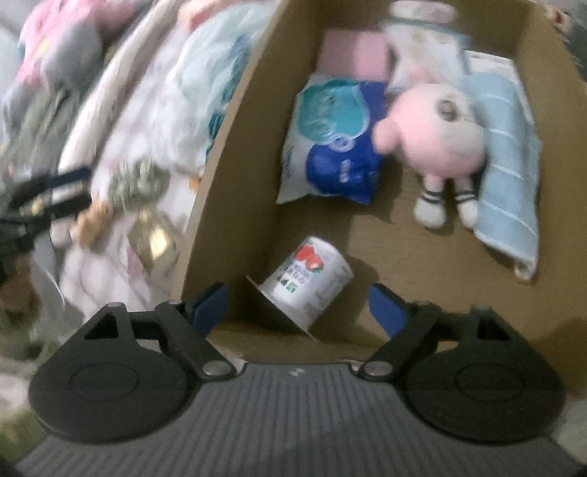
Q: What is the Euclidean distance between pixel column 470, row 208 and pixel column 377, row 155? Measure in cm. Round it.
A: approximately 9 cm
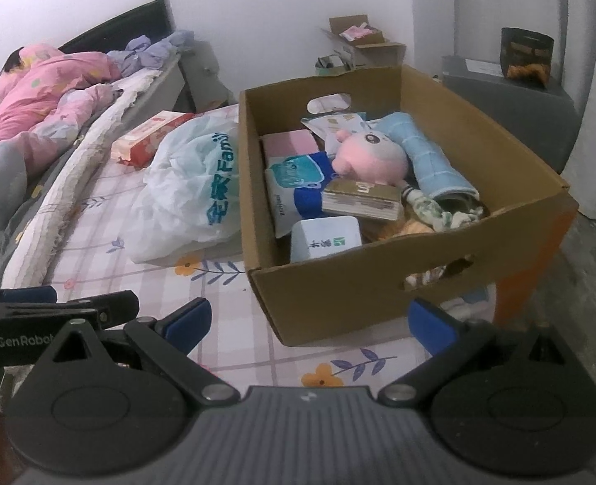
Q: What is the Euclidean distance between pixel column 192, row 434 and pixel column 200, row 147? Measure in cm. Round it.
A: approximately 36 cm
